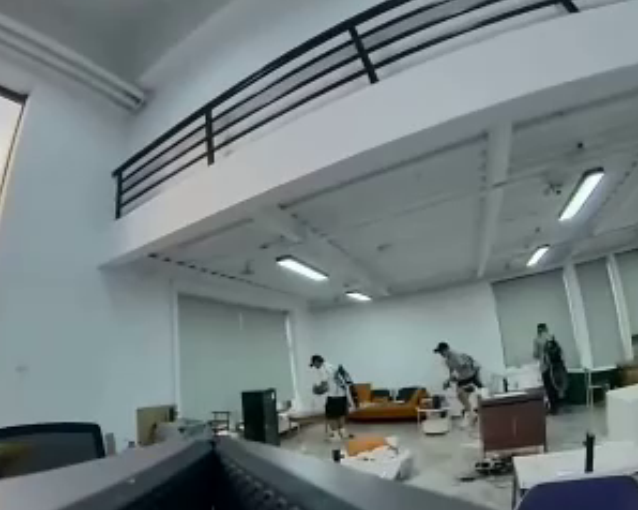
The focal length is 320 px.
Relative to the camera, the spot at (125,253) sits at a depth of 282 centimetres.
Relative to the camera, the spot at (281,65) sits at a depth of 260 centimetres.
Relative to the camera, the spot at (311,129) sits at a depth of 217 centimetres.
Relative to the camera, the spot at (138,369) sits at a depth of 307 centimetres.
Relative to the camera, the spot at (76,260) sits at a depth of 272 centimetres.
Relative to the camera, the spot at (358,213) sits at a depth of 335 centimetres.
